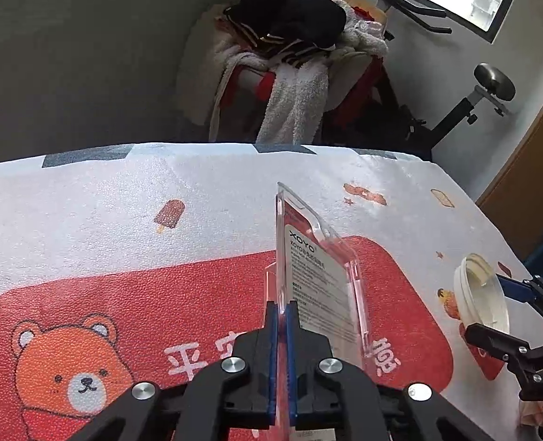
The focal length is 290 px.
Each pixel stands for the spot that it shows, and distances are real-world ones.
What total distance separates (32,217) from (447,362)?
39.9 cm

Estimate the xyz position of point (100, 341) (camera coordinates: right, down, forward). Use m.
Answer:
(-0.110, 0.076, 0.150)

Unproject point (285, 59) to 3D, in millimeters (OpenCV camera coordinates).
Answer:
(40, -499, 797)

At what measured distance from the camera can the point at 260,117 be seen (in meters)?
0.88

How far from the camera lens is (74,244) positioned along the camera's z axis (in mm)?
192

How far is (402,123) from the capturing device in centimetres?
105.0

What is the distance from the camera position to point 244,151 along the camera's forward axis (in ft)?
1.17

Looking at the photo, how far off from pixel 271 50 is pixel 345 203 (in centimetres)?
70.5

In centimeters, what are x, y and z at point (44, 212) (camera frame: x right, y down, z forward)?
(-20.3, -1.0, 20.0)

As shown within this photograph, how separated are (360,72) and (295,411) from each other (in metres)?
1.06

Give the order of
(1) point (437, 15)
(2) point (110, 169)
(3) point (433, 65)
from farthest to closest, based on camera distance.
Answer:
(3) point (433, 65), (1) point (437, 15), (2) point (110, 169)

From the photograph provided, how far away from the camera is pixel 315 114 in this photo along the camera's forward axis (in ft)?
2.54

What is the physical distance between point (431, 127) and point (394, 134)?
350mm

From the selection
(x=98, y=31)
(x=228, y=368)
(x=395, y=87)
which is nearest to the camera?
(x=228, y=368)

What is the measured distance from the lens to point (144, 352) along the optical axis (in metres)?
0.16

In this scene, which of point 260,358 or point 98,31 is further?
point 98,31

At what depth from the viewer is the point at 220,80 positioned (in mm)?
854

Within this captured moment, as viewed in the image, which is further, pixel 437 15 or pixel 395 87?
pixel 395 87

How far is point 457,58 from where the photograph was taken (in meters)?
1.04

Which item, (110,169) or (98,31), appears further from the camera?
(98,31)

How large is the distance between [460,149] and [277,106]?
1.00 metres

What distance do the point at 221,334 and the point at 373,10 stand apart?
4.030 ft

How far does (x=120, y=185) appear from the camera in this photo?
251 millimetres
